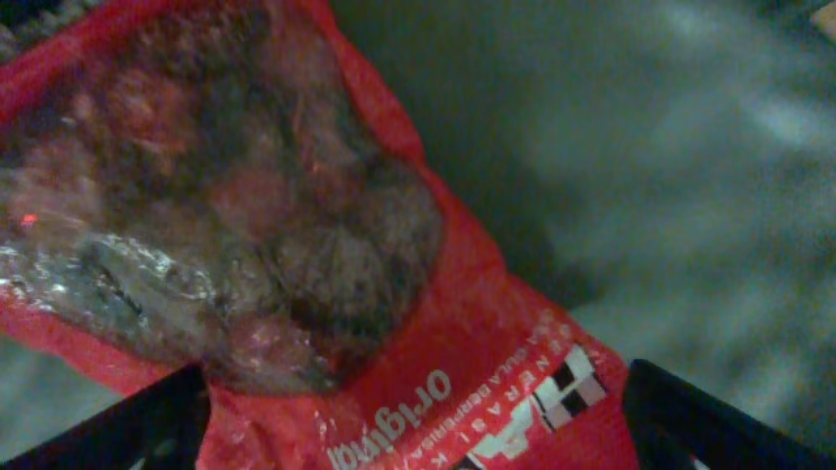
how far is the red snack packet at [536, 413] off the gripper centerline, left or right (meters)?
I'd say 0.03 m right.
